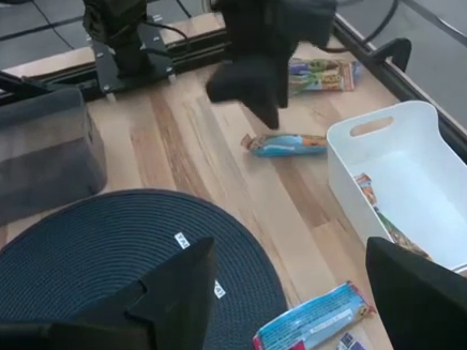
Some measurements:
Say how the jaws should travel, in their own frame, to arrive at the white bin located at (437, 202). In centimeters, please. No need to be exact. right: 20 cm, down: 10 cm, forward: 29 cm
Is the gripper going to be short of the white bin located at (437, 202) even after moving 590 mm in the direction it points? no
